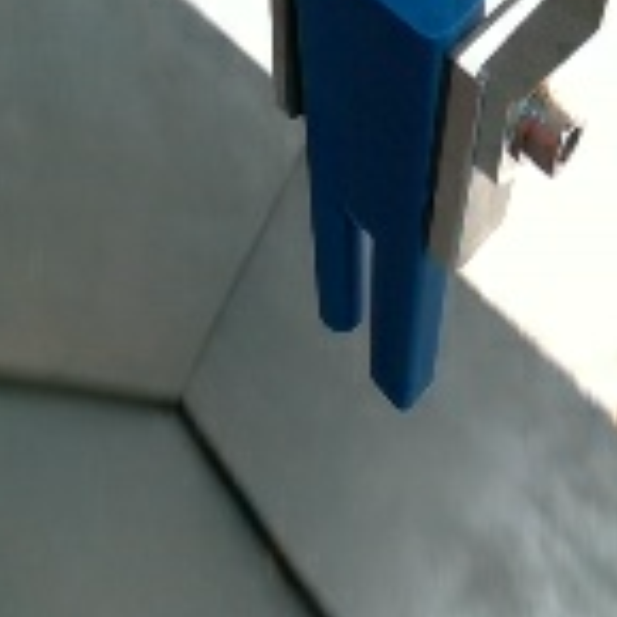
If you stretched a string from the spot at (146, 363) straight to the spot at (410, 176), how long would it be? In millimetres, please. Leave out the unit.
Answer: 291
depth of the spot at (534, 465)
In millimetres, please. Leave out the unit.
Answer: 384
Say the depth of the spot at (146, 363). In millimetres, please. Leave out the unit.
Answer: 391
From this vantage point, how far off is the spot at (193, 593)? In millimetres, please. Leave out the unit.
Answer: 303
